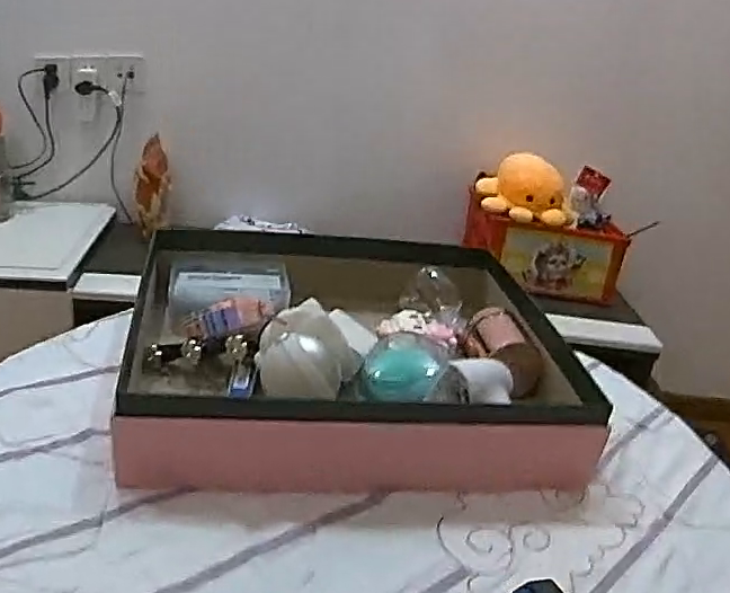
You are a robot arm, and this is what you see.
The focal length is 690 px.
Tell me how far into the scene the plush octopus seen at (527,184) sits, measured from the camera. 137.1 cm
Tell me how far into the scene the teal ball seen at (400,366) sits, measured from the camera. 43.8 cm
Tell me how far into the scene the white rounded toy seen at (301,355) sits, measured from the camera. 36.8 cm
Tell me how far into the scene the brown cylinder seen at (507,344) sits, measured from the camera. 46.5 cm
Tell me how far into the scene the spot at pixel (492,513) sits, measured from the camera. 37.1 cm
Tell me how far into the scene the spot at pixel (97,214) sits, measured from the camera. 143.7 cm
